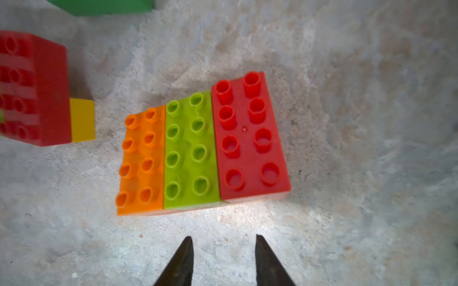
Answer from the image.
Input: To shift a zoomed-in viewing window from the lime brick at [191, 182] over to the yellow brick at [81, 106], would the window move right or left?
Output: left
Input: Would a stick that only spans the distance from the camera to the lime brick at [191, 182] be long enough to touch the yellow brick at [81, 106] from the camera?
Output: no
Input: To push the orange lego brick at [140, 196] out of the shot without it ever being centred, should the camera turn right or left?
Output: right
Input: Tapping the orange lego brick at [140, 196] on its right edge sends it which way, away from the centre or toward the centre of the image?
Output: away from the centre
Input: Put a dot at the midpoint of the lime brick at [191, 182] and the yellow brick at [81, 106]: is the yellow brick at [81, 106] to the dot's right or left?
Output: left
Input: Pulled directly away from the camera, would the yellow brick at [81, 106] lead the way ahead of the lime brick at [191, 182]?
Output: yes
